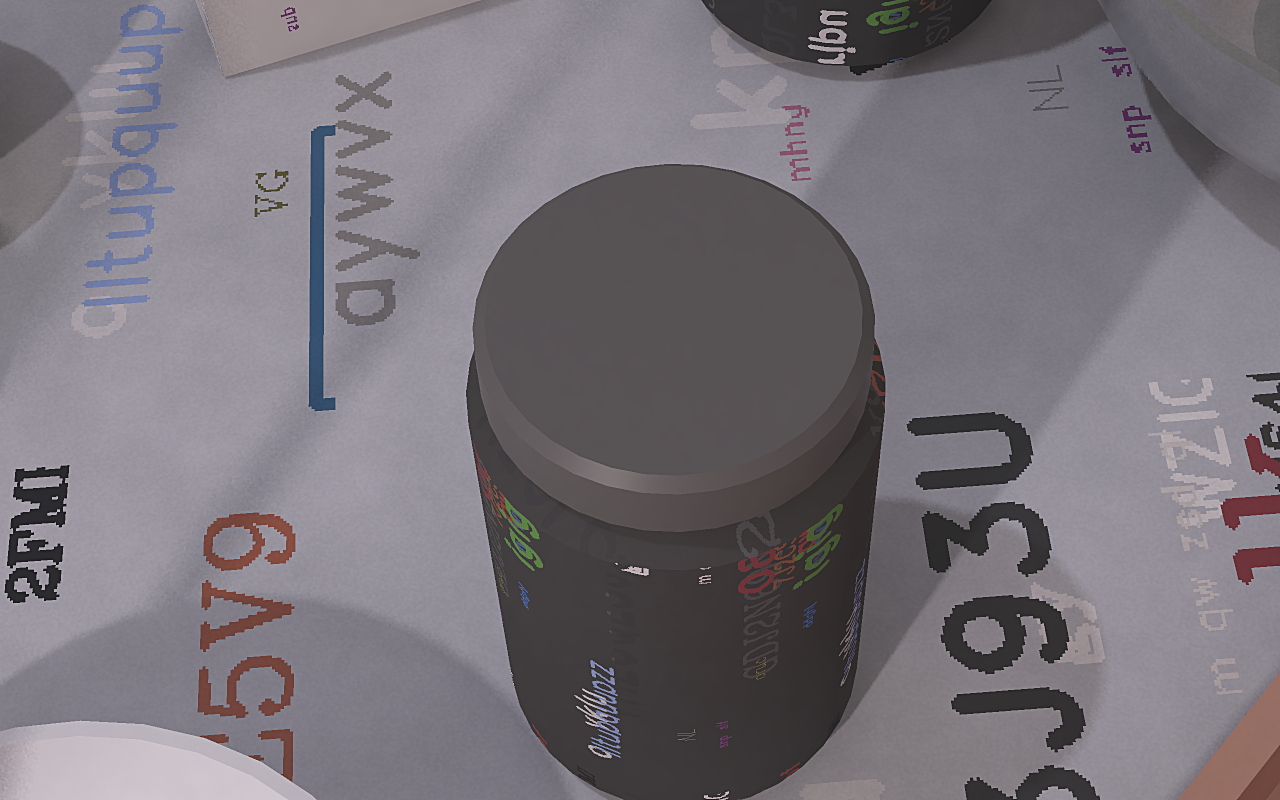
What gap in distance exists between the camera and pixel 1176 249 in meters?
0.501

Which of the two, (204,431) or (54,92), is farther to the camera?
(54,92)

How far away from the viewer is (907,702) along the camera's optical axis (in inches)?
17.48

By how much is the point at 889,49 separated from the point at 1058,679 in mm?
154

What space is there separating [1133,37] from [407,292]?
162mm

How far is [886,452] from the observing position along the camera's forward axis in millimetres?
475

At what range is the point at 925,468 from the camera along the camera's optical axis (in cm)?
47.2

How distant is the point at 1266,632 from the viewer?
0.450m

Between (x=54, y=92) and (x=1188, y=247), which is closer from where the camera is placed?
(x=1188, y=247)

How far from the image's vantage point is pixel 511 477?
0.357 m

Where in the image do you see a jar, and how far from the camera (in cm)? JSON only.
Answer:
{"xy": [678, 476], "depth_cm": 33.6}

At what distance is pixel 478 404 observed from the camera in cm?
36.5

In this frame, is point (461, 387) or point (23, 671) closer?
point (23, 671)

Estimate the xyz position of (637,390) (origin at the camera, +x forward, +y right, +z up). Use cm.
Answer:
(34.4, 0.0, 0.1)

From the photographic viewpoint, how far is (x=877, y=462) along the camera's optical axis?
372 millimetres

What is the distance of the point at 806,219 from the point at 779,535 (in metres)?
0.050

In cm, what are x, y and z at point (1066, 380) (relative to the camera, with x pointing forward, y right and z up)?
(48.3, 8.9, 0.4)

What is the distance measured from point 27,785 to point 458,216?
16.1 cm
